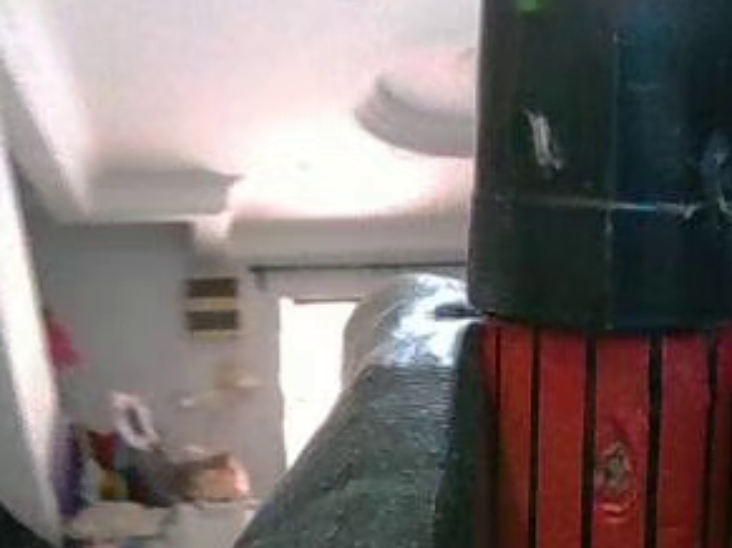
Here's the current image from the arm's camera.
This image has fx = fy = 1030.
> Point (330, 491) — depth? A rough figure will do.
Approximately 7 cm.
> Work out how far point (506, 172) is from point (330, 491). A rough figure will do.
Approximately 3 cm.
> how far apart point (552, 11) and point (670, 79)
A rough figure will do.
Approximately 1 cm.
> Straight-line distance, point (607, 544) to point (381, 411)? A rough figure will do.
Approximately 2 cm.
> please estimate depth for point (554, 219)
A rough figure will do.
Approximately 8 cm.
> So how far away from us is point (506, 172) in this picture? A rough figure will do.
Approximately 8 cm.
